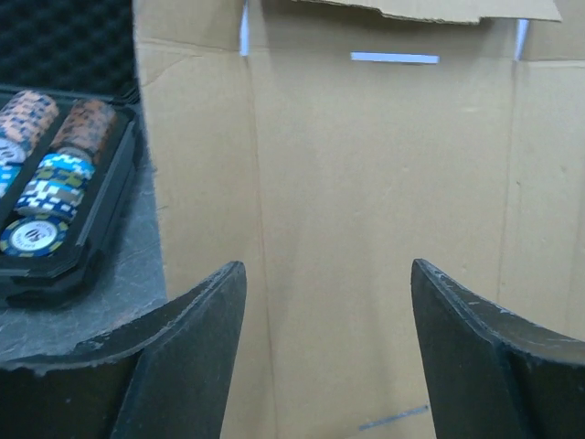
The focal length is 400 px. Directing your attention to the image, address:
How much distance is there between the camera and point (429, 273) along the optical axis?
0.12 meters

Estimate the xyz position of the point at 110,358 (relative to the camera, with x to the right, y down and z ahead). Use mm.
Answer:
(-30, 23, 68)

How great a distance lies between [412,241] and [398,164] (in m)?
0.05

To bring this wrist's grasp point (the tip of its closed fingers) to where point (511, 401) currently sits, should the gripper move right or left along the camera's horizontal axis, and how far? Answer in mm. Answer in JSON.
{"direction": "right", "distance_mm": 23}

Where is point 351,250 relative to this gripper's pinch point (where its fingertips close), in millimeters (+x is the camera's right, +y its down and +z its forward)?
(24, 0, 100)

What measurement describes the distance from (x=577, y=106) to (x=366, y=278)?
19.0 cm

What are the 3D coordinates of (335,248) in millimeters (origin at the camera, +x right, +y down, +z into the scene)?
(28, 18, 245)

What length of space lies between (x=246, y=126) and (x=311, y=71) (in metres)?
0.05

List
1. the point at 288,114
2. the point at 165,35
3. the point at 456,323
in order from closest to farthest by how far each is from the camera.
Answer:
the point at 456,323 → the point at 165,35 → the point at 288,114

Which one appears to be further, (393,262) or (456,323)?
(393,262)

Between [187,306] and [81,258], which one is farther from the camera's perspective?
[81,258]

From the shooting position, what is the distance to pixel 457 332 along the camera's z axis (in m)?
0.09

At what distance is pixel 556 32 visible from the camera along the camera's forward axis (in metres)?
0.24

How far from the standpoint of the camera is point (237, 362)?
0.23 m

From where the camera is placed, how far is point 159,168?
19.2 centimetres

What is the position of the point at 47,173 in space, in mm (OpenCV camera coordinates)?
(-187, -35, 321)

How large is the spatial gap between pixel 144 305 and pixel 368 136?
0.23 meters

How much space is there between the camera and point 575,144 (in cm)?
26.1

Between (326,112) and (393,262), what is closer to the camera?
(326,112)

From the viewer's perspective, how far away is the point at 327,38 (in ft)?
0.70

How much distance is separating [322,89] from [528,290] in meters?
0.22

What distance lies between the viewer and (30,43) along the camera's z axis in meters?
0.41

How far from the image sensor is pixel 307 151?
22.9cm

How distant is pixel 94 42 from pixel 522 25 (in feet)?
1.28

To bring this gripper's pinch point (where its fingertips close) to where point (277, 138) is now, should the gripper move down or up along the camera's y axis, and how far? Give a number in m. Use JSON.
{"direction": "up", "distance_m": 0.064}

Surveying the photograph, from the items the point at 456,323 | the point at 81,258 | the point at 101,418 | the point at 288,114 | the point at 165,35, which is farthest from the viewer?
the point at 81,258

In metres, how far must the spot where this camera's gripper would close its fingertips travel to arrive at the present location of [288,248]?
0.09
